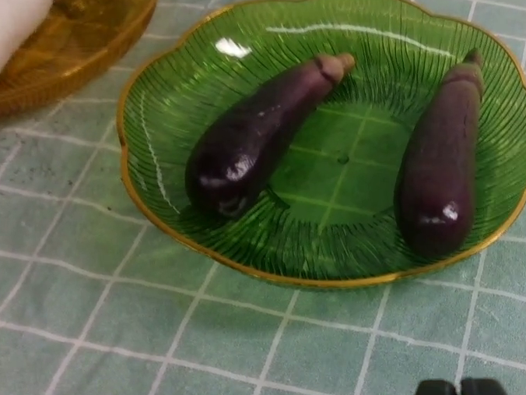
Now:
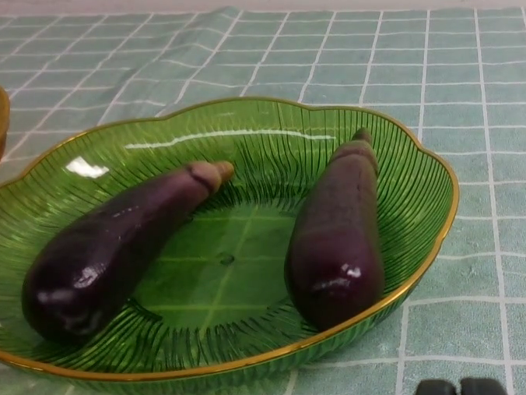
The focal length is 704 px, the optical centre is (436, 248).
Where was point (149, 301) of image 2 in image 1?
[278, 187]
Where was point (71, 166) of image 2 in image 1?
[219, 42]
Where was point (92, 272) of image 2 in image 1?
[243, 166]
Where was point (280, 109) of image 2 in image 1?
[403, 9]
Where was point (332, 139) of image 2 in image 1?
[446, 55]
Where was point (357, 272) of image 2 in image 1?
[454, 215]
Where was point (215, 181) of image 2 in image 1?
[339, 76]
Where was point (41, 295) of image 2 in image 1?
[202, 179]
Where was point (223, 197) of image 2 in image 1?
[343, 89]
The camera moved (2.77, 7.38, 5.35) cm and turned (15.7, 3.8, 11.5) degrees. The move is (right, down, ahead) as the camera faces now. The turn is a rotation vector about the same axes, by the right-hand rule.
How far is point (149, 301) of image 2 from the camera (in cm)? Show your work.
Same point in image 1: (278, 187)
Lens distortion: small
Without the rotation = (278, 187) rotated by (-15.7, -3.8, -11.5) degrees = (235, 420)
Parallax in y = 420 - 301 = 119 px
Pixels from centre = 420 - 248 = 172 px
Depth = (focal length * move down - pixels from centre * move ahead) / parallax = (704 * 7.38 - 172 * 5.35) / 119 = (5195.52 - 920.2) / 119 = 4275.32 / 119 = 35.9 cm
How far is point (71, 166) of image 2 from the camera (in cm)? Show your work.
Same point in image 1: (219, 42)
Lens distortion: small
Without the rotation = (219, 42) rotated by (-15.7, -3.8, -11.5) degrees = (157, 288)
Parallax in y = 288 - 166 = 122 px
Pixels from centre = 288 - 248 = 40 px
Depth = (focal length * move down - pixels from centre * move ahead) / parallax = (704 * 7.38 - 40 * 5.35) / 122 = (5195.52 - 214) / 122 = 4981.52 / 122 = 40.8 cm
